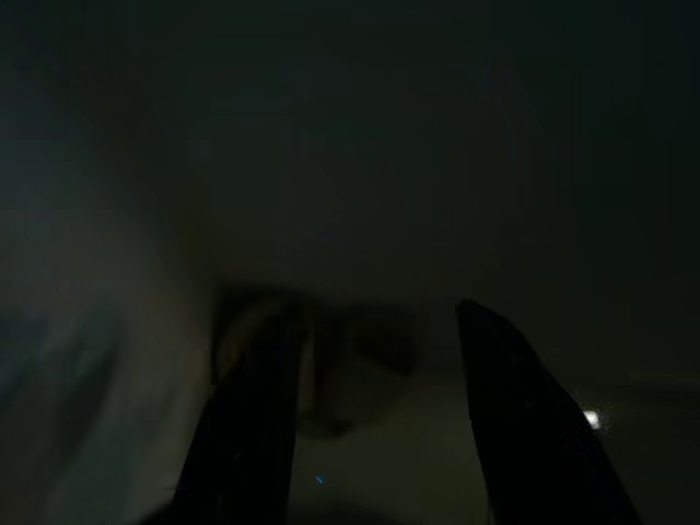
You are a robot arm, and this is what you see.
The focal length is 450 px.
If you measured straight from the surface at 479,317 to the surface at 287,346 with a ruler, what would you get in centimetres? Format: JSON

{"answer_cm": 4.3}

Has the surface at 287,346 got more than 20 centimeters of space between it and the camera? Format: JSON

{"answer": false}

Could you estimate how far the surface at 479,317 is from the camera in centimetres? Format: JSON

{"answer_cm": 10.0}

